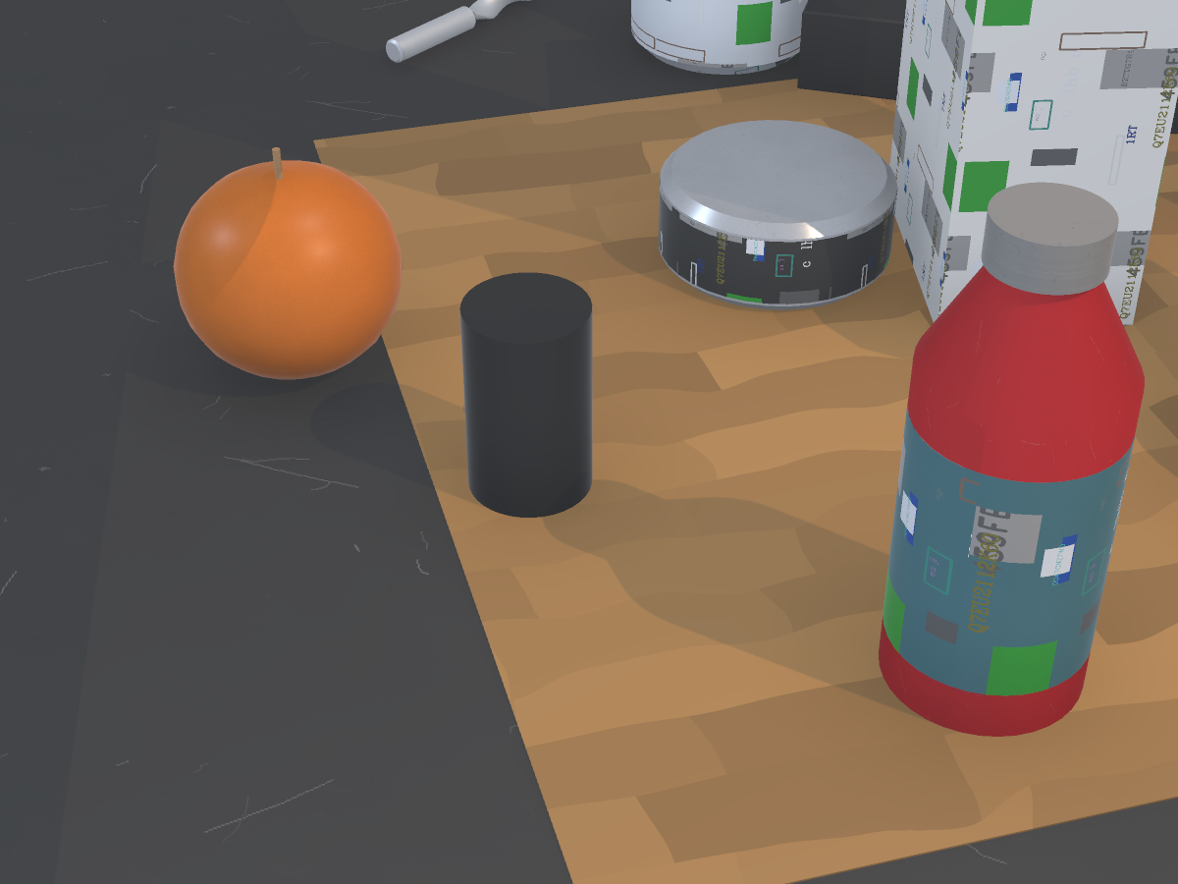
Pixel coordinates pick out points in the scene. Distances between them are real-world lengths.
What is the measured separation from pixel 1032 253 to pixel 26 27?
0.58 m

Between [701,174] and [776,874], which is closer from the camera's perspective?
[776,874]

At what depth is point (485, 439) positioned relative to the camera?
576 mm

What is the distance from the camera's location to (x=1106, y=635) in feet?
1.79

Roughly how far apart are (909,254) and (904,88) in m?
0.06

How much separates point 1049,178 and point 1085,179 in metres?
0.01

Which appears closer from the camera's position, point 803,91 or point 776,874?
point 776,874

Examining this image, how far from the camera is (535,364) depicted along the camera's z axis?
555 mm

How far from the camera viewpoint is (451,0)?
898mm

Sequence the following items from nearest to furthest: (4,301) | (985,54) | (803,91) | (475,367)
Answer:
(475,367)
(985,54)
(4,301)
(803,91)

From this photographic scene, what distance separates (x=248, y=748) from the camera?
1.674 feet

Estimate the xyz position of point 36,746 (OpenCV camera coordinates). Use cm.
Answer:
(-14.6, 8.1, 51.1)

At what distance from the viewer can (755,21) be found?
32.09 inches

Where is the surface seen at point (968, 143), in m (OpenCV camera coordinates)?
(0.123, -0.097, 0.627)

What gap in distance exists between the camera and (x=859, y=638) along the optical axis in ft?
1.78

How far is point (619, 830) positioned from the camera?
1.595 ft
